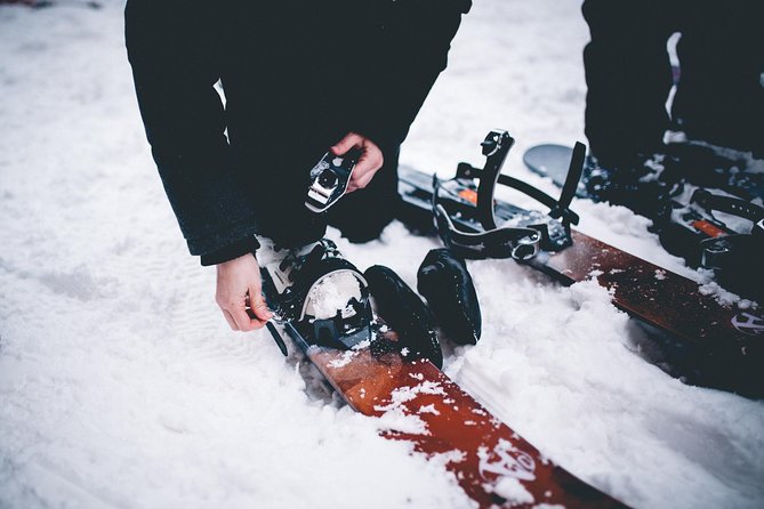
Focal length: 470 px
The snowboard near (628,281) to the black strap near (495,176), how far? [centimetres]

33.4

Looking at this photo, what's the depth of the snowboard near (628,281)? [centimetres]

92.0

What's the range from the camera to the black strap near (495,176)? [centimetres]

89.0

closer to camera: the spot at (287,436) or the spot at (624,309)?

spot at (287,436)

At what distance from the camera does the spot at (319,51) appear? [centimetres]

75.6

